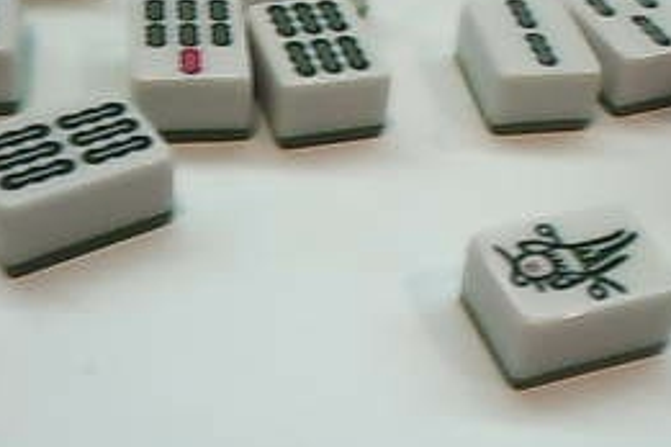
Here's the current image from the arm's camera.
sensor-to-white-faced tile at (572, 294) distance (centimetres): 27
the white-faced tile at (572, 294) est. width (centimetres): 5
